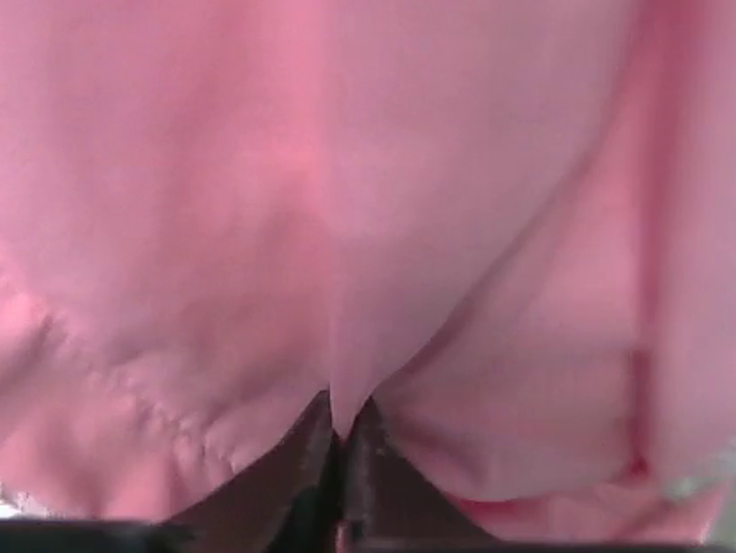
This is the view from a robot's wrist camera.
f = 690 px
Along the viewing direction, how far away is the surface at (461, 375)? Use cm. approx. 16.7 cm
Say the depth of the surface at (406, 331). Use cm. approx. 16.4 cm
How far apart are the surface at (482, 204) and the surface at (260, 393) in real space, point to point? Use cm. approx. 7.4 cm
